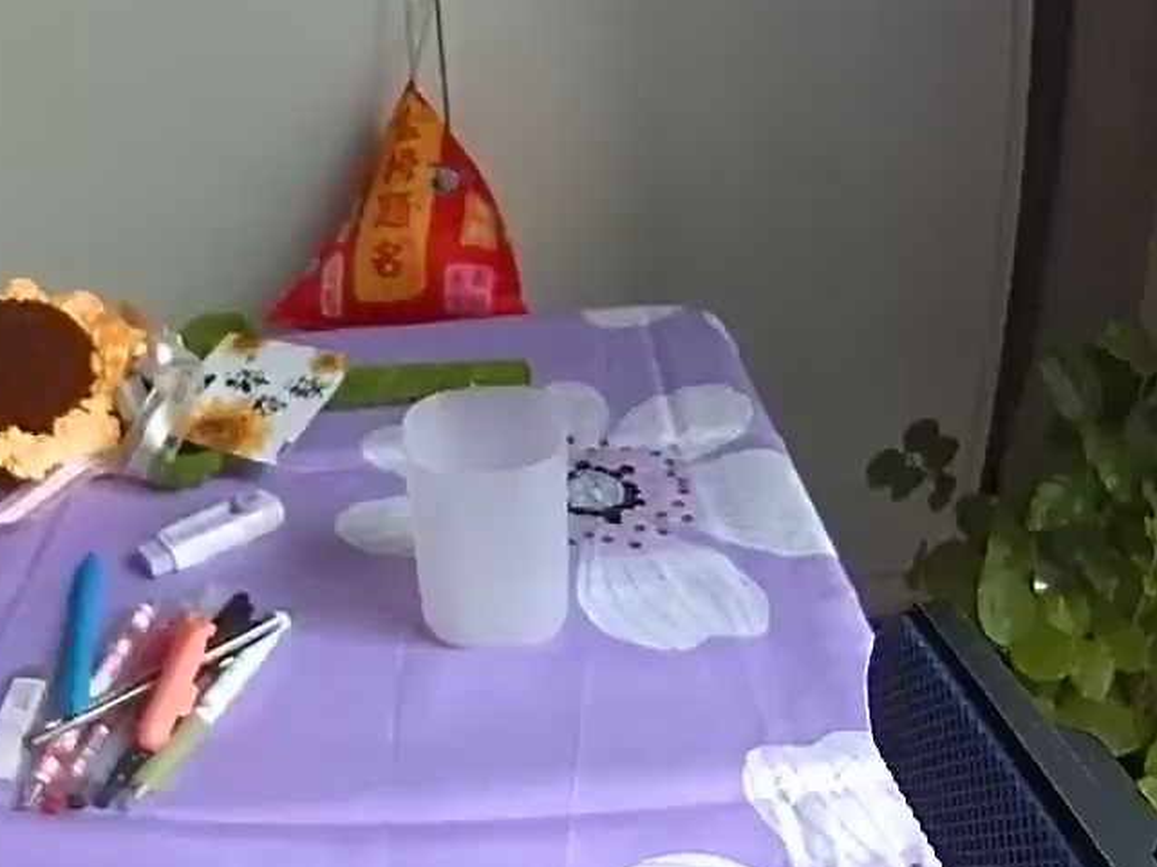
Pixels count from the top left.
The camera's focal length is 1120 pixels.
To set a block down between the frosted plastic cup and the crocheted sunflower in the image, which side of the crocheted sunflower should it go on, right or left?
right

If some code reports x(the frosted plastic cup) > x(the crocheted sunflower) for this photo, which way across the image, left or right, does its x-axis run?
right

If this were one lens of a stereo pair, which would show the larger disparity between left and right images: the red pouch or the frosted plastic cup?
the frosted plastic cup

